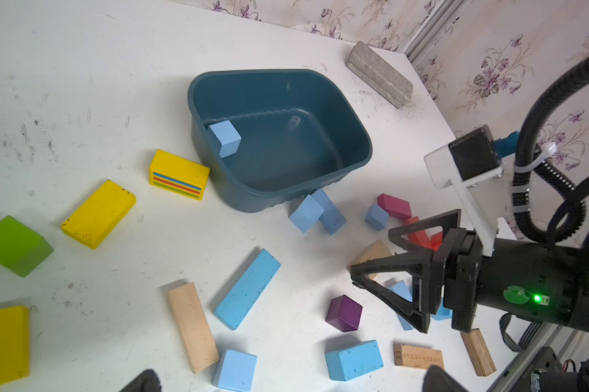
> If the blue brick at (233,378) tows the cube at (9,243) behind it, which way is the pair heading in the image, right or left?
right
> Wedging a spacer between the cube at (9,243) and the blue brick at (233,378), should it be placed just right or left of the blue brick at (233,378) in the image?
left
